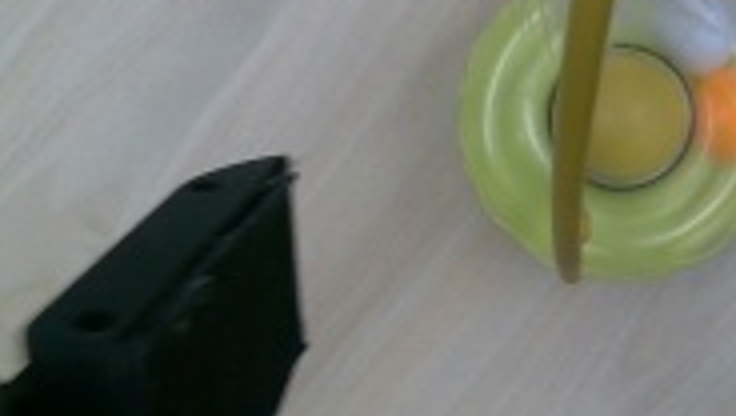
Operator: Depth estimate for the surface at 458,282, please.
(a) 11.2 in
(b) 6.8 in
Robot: (a)
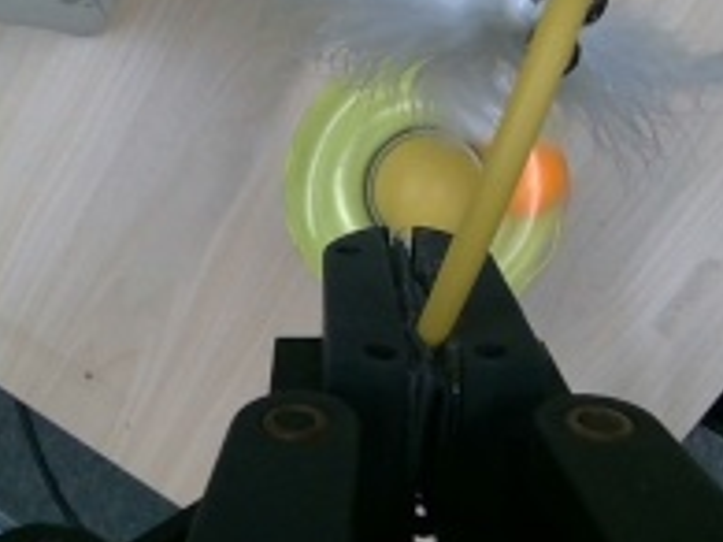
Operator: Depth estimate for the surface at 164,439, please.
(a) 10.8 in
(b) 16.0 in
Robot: (b)
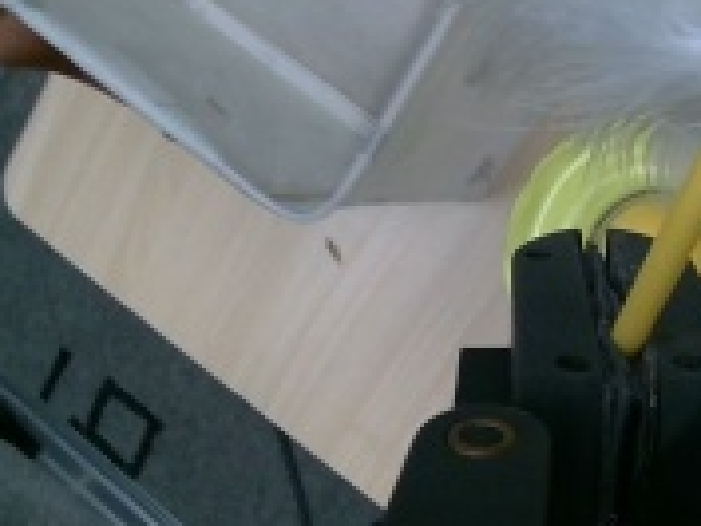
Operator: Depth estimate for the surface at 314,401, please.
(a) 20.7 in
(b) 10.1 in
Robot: (a)
